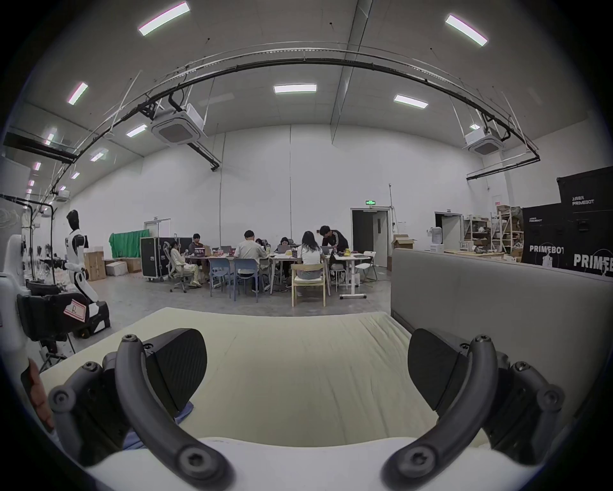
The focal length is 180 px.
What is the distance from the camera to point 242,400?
49.1cm

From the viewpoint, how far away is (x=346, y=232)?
599.5 cm

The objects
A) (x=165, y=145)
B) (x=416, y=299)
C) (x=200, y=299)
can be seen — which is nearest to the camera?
(x=416, y=299)

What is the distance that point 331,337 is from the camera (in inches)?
39.48

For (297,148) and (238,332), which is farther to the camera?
(297,148)

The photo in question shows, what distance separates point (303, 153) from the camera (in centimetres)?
587.7

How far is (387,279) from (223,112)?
283.76 inches

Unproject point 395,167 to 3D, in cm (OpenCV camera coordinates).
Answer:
(337.5, -299.3, 597.2)

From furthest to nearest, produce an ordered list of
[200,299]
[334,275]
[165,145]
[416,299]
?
[165,145], [334,275], [200,299], [416,299]

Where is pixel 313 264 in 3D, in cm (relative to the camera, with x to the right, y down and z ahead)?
(10.8, 29.3, 289.6)

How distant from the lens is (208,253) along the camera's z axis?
13.091 feet

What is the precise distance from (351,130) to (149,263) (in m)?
8.070

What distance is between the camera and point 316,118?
214.93 inches

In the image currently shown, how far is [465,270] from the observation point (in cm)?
54.0

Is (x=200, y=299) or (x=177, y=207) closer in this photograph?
(x=200, y=299)

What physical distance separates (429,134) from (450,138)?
120.0 cm

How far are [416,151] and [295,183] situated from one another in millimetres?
5233

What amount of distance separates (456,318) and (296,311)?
2.334 metres

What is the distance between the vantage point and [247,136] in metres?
5.803

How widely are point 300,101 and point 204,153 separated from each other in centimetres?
347.4

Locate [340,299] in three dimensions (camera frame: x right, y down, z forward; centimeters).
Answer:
(62.2, 96.6, 318.0)

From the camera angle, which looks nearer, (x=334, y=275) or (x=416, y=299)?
(x=416, y=299)

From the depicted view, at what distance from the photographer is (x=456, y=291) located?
58.9 centimetres
